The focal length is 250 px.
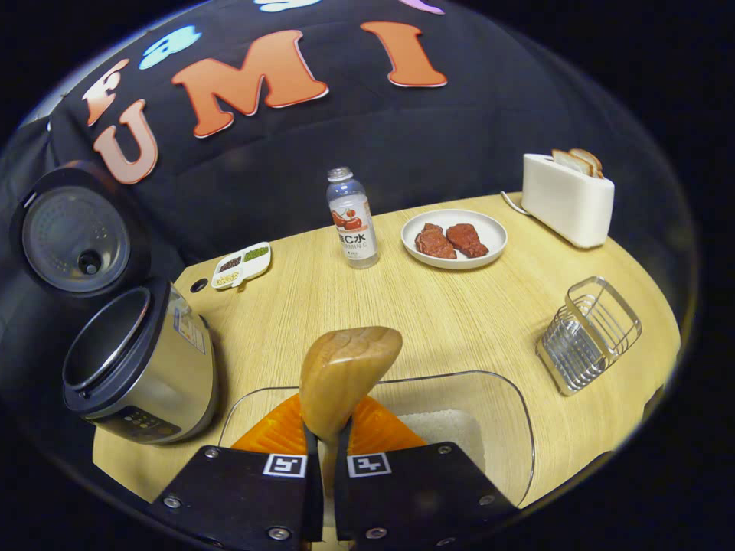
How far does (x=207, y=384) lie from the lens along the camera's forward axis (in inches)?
7.77

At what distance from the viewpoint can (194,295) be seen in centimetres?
49.6

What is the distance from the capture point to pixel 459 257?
407 millimetres

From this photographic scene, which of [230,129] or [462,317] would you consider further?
[230,129]

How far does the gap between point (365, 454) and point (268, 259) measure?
521 millimetres

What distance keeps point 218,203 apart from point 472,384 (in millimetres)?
718

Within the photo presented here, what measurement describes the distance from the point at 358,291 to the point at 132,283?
1.188 ft

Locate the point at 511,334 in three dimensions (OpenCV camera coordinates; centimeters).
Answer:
(18.4, 8.0, 26.2)

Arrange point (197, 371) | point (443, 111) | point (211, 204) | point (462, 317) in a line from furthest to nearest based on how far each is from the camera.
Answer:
point (211, 204)
point (443, 111)
point (462, 317)
point (197, 371)

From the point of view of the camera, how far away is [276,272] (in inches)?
19.64

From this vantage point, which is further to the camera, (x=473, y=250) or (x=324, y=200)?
(x=324, y=200)

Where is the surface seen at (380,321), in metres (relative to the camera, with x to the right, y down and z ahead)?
(0.018, 0.070, 0.332)

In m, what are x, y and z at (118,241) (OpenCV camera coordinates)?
(-0.320, -0.056, 0.192)

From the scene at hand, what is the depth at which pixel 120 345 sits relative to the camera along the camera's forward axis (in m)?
0.12

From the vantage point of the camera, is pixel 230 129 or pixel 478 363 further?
pixel 230 129

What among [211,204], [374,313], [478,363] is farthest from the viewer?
[211,204]

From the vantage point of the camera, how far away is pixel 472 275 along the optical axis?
14.51 inches

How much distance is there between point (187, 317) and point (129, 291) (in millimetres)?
127

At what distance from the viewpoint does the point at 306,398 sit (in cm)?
8.3

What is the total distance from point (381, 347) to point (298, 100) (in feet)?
2.04

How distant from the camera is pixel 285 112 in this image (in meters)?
0.44

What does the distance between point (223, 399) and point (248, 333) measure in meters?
0.14

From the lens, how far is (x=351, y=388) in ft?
0.26
